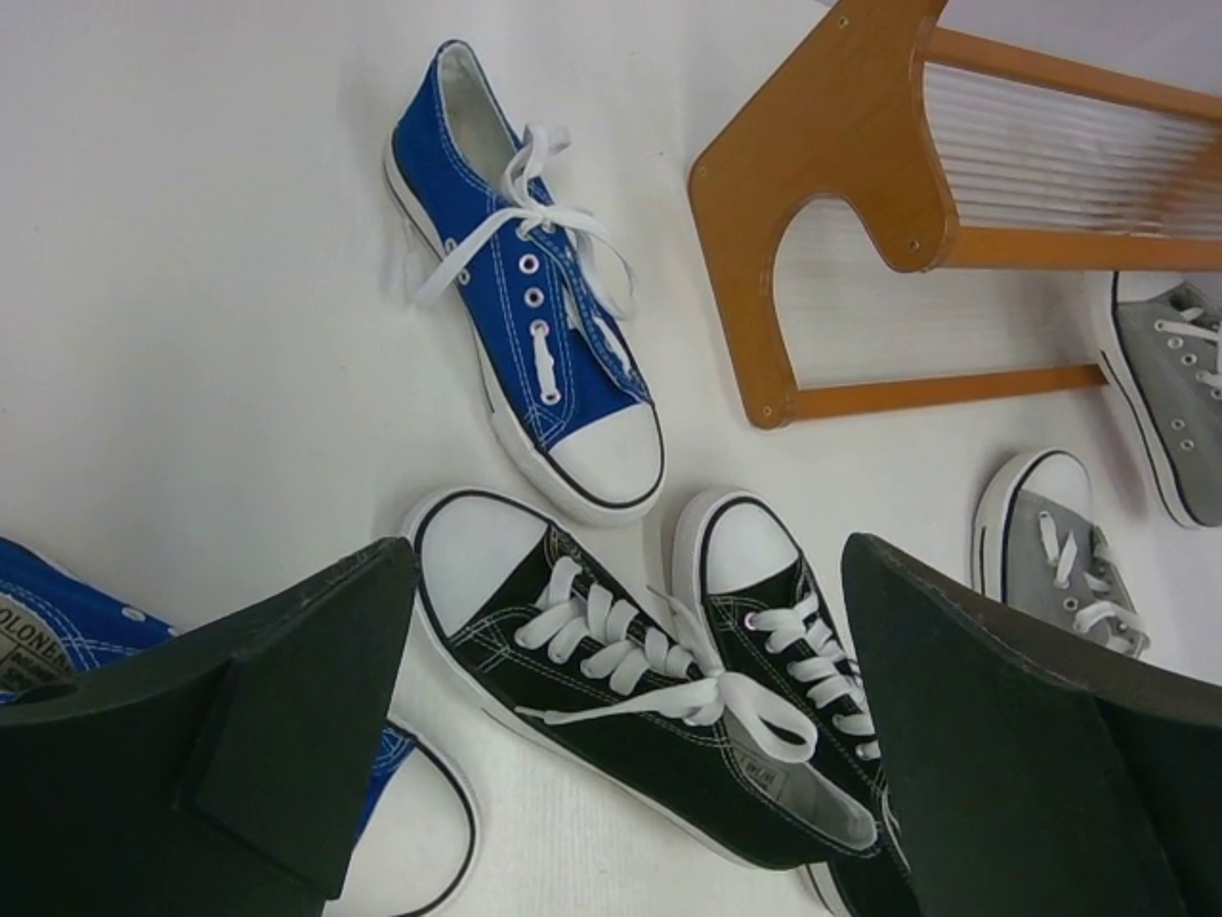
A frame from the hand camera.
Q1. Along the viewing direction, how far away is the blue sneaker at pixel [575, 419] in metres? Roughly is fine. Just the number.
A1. 0.38

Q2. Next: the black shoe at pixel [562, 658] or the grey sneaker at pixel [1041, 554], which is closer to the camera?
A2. black shoe

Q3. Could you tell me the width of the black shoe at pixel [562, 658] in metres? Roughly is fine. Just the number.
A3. 0.08

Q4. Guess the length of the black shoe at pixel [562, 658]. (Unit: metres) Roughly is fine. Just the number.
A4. 0.24

